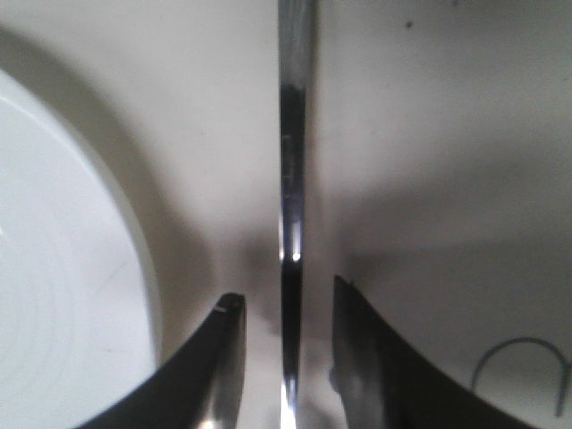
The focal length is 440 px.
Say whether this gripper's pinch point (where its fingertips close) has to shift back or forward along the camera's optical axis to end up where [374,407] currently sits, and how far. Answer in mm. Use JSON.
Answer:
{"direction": "back", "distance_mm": 41}

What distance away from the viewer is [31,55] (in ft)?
0.457

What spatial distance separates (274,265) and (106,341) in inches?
2.57

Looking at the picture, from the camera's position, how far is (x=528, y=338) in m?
0.127

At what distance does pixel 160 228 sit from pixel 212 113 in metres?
0.041

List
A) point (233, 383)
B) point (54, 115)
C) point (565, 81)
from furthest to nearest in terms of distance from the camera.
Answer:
point (54, 115), point (565, 81), point (233, 383)

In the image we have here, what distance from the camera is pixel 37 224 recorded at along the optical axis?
149 mm

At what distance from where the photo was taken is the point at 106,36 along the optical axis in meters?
0.134

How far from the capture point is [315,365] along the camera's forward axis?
142mm

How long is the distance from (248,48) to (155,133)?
0.038m

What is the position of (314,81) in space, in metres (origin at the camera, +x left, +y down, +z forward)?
(-0.009, -0.035, 0.127)

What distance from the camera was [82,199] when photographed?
0.467 feet

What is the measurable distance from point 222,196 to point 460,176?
0.230 ft

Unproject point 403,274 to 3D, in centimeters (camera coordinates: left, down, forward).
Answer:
(-3.6, 2.1, 13.1)

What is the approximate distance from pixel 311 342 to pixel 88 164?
0.089m

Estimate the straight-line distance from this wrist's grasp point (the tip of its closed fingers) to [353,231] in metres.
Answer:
0.034

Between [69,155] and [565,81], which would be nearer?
[565,81]

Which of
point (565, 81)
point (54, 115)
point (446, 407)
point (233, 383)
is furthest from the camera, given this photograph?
point (54, 115)

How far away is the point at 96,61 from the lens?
0.136 metres

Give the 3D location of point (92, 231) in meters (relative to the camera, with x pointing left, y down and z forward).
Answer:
(0.062, 0.009, 0.145)

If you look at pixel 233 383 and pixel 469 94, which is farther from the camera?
pixel 469 94

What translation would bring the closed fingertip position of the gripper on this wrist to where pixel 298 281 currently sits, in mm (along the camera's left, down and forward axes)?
(-2, -8, 20)

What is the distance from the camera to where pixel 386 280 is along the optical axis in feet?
0.434

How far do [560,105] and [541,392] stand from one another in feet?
0.268

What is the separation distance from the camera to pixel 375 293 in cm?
13.4

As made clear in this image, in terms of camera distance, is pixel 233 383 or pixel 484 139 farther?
pixel 484 139

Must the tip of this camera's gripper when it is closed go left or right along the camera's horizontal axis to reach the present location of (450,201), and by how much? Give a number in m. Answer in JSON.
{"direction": "right", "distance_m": 0.044}
